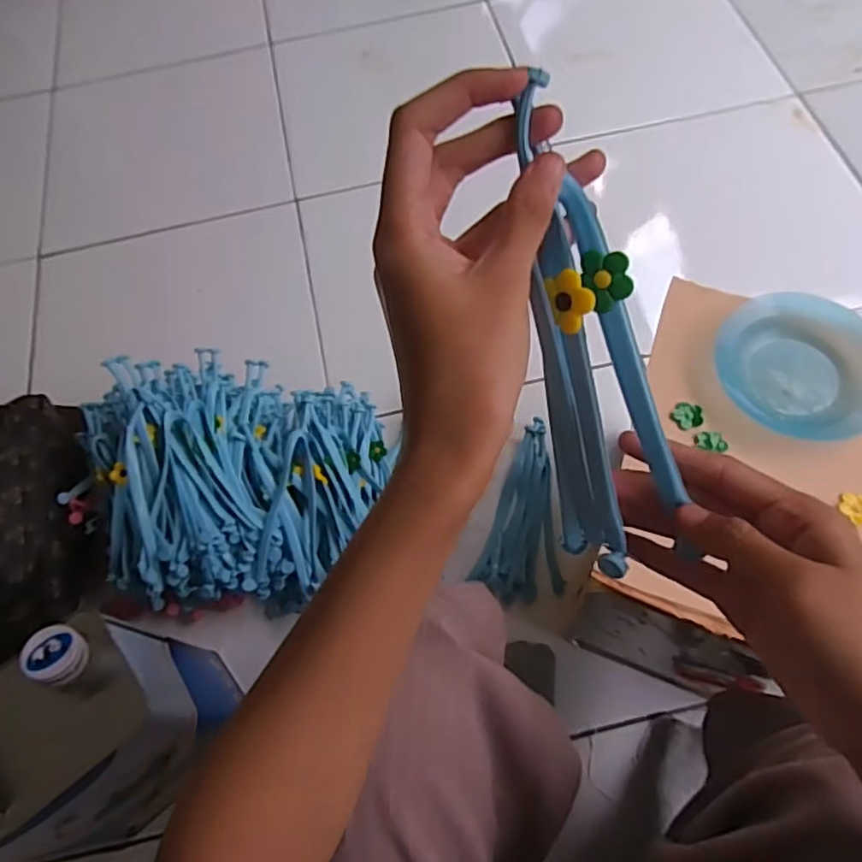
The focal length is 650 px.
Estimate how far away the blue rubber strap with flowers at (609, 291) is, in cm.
26.2
